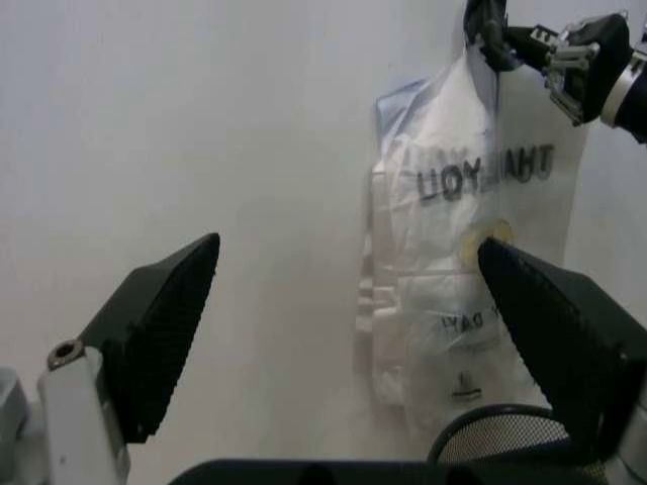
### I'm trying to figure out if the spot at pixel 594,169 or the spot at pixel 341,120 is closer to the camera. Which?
The spot at pixel 341,120

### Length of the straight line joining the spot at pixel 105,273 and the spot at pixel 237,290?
172 mm

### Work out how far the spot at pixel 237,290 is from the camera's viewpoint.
463 mm

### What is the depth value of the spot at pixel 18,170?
395 mm

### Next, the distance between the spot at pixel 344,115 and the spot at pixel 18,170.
407 mm

